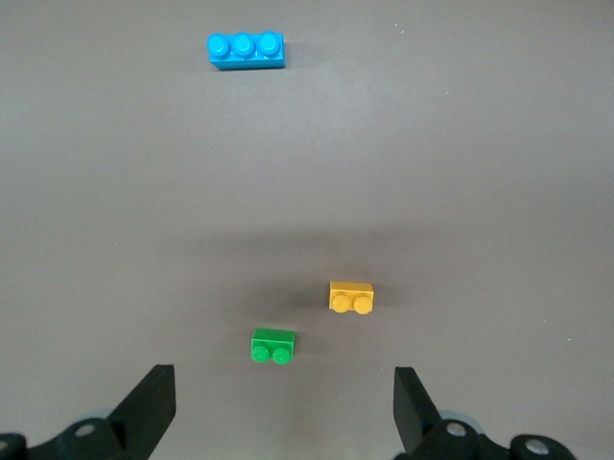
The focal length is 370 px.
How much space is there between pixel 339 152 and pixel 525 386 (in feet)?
1.60

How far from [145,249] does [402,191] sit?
393mm

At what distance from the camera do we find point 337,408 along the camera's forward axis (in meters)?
0.62

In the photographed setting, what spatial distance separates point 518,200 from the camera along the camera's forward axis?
541 mm

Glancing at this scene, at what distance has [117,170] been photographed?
535 millimetres

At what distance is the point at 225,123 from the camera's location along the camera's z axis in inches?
20.49

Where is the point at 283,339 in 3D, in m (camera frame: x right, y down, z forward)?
(-0.040, 0.159, 0.560)

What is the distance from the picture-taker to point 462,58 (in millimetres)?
501

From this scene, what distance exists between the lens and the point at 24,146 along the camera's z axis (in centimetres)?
52.7

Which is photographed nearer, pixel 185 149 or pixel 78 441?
pixel 78 441

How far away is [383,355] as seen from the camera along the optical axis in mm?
594

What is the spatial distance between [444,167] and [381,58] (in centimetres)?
17.4

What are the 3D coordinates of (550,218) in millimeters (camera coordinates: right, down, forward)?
(355, -24, 545)

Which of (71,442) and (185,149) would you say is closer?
(71,442)

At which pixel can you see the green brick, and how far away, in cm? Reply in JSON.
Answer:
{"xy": [273, 345], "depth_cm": 55.0}

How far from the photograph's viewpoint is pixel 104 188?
540 mm

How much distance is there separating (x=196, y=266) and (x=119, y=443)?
0.48 metres

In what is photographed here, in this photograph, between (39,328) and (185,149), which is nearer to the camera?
(185,149)
